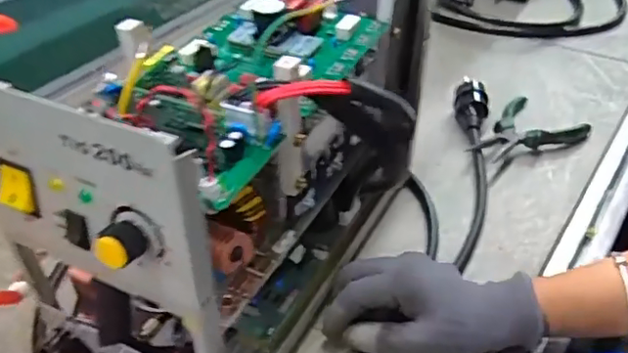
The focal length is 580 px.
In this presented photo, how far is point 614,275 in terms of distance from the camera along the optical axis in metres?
0.419

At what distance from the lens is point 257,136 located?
1.132 feet

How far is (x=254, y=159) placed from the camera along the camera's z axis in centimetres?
33.0

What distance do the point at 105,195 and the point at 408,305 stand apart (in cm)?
23.7

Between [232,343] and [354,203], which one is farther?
[354,203]

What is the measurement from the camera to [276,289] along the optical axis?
1.457 feet

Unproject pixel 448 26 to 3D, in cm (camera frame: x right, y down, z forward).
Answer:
(19.3, -21.3, 86.8)

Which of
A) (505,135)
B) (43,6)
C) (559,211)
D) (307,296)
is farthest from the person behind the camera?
(43,6)

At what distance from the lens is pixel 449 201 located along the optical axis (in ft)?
1.933

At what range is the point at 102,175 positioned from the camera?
0.272m

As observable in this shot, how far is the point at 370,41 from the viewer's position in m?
0.440

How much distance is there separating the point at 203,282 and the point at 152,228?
38 mm

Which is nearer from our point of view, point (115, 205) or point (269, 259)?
point (115, 205)

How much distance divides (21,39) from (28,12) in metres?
0.052

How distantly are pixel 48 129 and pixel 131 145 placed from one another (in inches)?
2.03

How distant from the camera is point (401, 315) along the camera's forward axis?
1.398ft

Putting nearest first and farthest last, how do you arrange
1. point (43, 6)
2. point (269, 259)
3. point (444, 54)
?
1. point (269, 259)
2. point (444, 54)
3. point (43, 6)

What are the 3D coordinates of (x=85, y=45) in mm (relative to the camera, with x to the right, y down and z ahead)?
(-346, -195, 883)

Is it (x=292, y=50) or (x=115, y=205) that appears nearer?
(x=115, y=205)

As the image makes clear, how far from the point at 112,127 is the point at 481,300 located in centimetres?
29.4

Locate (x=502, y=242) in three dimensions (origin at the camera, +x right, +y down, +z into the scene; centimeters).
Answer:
(17.3, 6.3, 54.1)

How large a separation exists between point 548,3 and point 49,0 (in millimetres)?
868

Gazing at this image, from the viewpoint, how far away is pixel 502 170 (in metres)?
0.620
